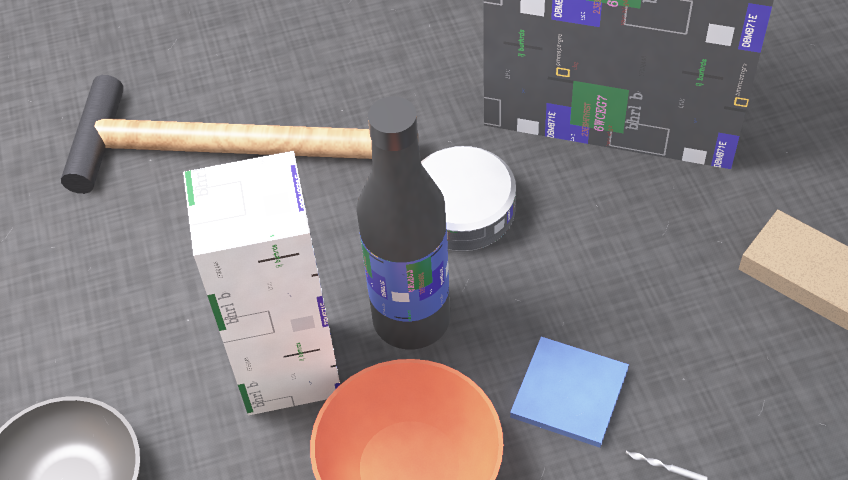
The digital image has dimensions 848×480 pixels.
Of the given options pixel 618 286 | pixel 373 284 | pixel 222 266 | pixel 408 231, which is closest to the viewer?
pixel 222 266

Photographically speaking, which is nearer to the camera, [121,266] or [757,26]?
[757,26]

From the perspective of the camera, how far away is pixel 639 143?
1015mm

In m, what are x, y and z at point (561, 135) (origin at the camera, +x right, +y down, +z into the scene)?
(0.115, -0.088, 1.033)

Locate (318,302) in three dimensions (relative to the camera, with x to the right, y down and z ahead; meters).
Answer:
(-0.068, 0.041, 0.799)

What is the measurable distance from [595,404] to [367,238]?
0.207 m

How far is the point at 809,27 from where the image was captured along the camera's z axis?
1.101 meters

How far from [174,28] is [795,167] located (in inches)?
22.26

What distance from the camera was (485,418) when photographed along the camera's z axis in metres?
0.853

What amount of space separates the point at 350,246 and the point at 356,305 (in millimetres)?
56

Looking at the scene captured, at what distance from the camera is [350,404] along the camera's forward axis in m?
0.870

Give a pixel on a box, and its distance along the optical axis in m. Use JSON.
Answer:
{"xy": [262, 280], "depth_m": 0.766}

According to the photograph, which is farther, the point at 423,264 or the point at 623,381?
the point at 623,381

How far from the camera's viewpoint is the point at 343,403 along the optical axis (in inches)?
34.09

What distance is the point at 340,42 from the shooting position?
111.5 centimetres

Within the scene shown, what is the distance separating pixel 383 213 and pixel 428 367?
131 mm

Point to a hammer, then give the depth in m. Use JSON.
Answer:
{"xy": [190, 137], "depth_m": 1.027}

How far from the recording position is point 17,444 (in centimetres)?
87.5

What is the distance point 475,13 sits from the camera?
3.706ft
